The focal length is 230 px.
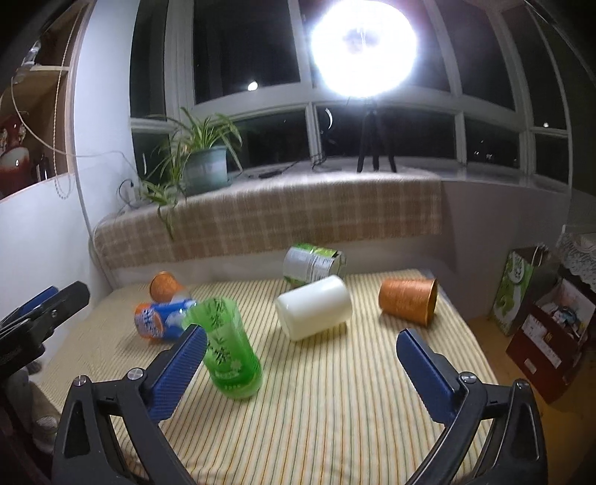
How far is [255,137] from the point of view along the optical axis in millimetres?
1078

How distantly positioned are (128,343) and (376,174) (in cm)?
60.6

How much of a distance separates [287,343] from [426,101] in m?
1.374

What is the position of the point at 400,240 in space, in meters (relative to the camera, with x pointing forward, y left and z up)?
(0.467, -0.223, 0.041)

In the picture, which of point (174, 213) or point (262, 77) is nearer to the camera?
point (174, 213)

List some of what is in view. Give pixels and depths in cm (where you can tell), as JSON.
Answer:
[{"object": "green printed cup", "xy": [312, 262], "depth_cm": 39.3}, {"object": "white cup", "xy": [314, 307], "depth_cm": 30.1}, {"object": "green bag", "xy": [515, 290]}]

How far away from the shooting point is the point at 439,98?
88.2 cm

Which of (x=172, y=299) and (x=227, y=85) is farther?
(x=227, y=85)

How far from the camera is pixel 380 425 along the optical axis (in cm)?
18.5

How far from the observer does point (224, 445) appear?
177mm

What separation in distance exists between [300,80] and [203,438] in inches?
51.94

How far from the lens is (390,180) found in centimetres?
41.1

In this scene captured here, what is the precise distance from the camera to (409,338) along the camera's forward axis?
0.091m

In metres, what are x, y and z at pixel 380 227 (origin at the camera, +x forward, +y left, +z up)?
(0.452, -0.170, 0.066)

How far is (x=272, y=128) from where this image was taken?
105.1 cm

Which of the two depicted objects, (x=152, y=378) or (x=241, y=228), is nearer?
(x=152, y=378)

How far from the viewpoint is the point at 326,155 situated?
110.2cm

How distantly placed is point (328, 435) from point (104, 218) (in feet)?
2.634
